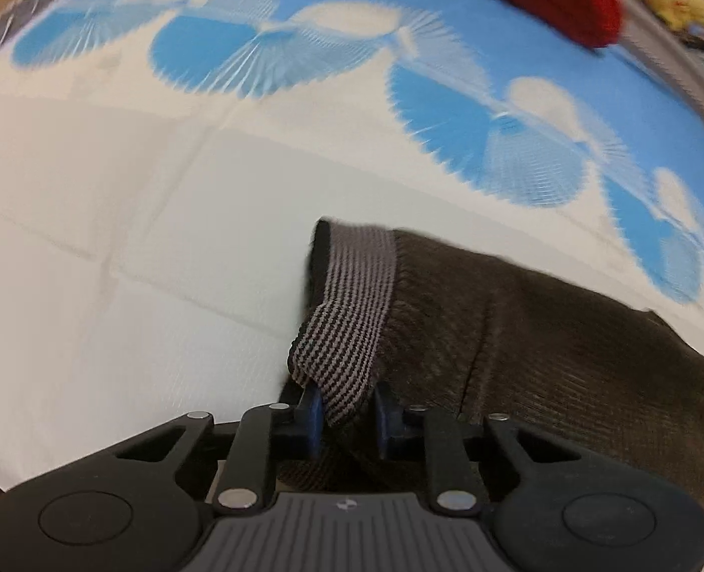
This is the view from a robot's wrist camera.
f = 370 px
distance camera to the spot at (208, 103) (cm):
31
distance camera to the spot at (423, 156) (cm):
34
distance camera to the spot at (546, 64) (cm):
50
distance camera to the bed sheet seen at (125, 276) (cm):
24
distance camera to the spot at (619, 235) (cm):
38
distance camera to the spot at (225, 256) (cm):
26
